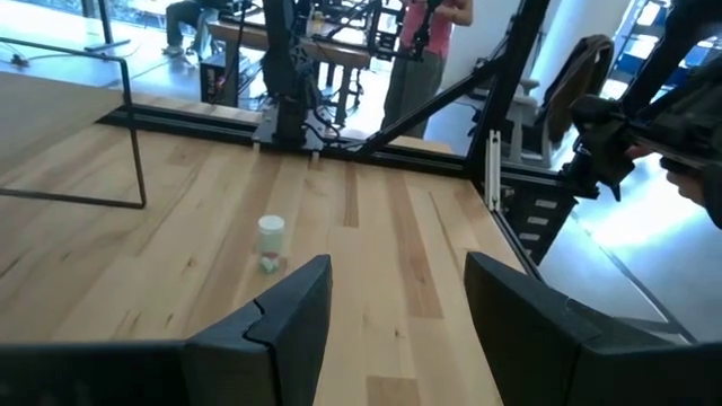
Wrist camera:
| the spot at (x=456, y=156) z-depth | 77.1 centimeters. |
| the spot at (x=566, y=318) range from camera | 6.5 centimeters. |
| the spot at (x=33, y=290) camera depth | 32.8 centimeters. |
| the spot at (x=100, y=298) depth estimate | 33.5 centimeters. |
